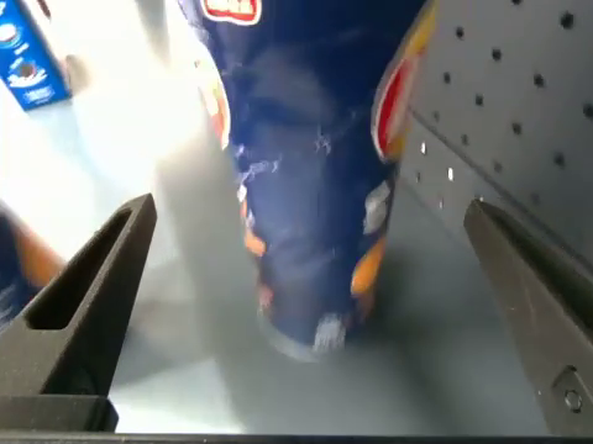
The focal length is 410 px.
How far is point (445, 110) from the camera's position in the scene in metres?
0.245

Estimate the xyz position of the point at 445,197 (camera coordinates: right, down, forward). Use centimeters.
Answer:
(10.2, -1.6, 27.8)

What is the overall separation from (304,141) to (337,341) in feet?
0.484

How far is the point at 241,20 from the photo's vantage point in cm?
8.3

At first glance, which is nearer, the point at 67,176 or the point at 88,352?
the point at 88,352

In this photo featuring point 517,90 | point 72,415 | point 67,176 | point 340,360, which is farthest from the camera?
point 67,176

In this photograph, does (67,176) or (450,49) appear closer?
(450,49)

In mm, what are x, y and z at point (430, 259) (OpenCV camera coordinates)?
(91, 26, 278)

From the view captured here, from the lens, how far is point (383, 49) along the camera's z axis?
0.299ft

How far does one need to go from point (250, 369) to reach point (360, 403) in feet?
0.215

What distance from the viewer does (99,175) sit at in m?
0.345

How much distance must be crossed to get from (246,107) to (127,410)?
0.198m

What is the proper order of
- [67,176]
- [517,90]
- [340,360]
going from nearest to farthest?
1. [517,90]
2. [340,360]
3. [67,176]

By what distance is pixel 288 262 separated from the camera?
6.22 inches

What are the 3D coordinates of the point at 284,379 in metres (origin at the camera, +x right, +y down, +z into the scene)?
(-0.007, 0.091, 0.233)

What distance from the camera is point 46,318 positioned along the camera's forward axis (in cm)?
7.9

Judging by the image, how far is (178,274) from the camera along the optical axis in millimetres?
277

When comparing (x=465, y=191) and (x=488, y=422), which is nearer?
(x=488, y=422)

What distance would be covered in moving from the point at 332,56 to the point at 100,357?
8.2 cm

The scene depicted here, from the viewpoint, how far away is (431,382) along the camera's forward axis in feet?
0.760

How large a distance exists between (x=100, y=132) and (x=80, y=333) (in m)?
0.358

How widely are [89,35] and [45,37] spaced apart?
160mm

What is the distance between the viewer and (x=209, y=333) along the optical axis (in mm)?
250
